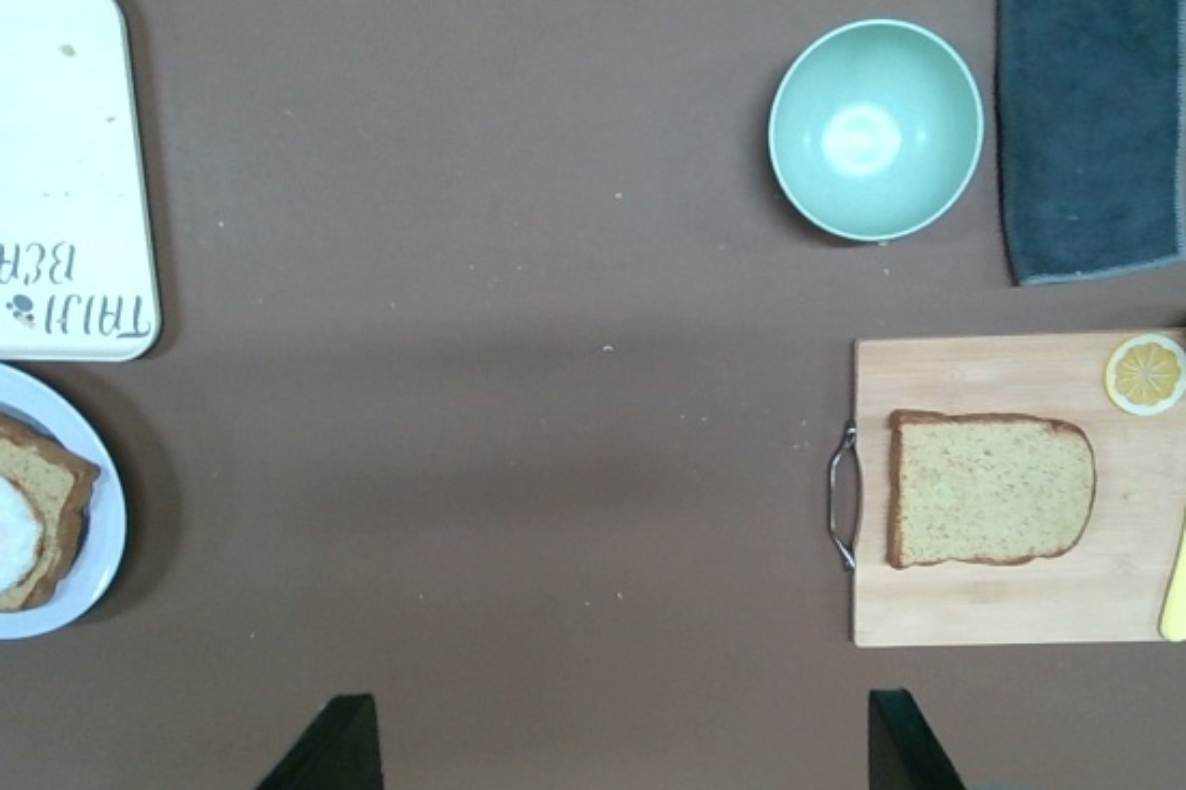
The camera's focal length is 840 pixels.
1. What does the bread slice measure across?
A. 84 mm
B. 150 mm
B
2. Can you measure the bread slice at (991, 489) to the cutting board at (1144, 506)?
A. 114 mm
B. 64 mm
A
